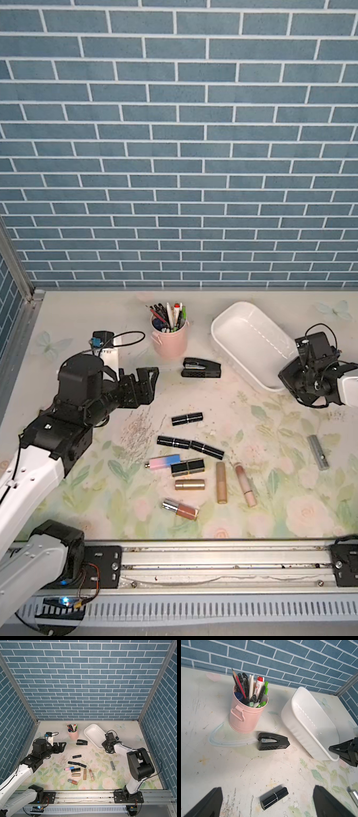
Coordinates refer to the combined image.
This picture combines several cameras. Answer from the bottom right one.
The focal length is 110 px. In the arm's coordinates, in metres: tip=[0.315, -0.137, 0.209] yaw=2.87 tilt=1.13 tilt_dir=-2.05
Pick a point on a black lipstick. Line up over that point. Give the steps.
Black lipstick: pixel (274, 797)
Where the gripper would land: (233, 801)
Offset right in the picture ≈ 0.096 m
Offset up in the picture ≈ 0.008 m
Picture right, in the arm's axes = (cos(yaw), sin(yaw)) = (cos(2.87), sin(2.87)) = (-0.963, 0.268)
Picture up, in the arm's axes = (-sin(yaw), cos(yaw)) = (-0.268, -0.963)
Move = offset right × picture right + offset up × picture up = 0.096 × (-0.963, 0.268) + 0.008 × (-0.268, -0.963) = (-0.095, 0.018) m
New position = tip + move = (0.315, -0.137) + (-0.095, 0.018) = (0.220, -0.119) m
Distance to move = √((-0.095)² + 0.018²) = 0.097 m
Lined up before the move (within 0.02 m)? 0.097 ≥ 0.02, so no
